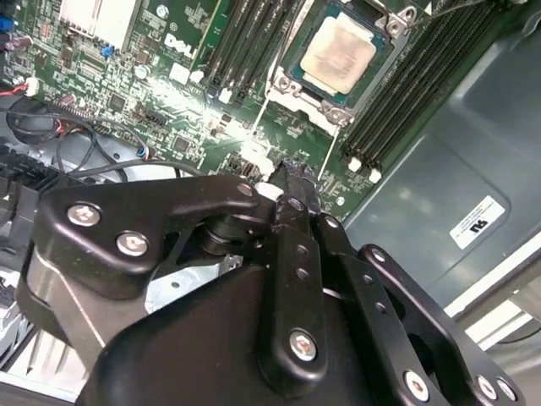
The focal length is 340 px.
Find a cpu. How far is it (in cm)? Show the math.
Position in the image: (338, 55)
Endpoints: (313, 38), (363, 70)
Apparent size = sqrt((363 - 313)**2 + (70 - 38)**2) = 59 px
True size ~ 4.3 cm
Depth = focal length * true size / apparent size = 340 * 4.3 / 59 = 24.8 cm
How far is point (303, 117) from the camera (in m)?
0.266
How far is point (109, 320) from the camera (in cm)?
6.2
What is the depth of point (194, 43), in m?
0.241
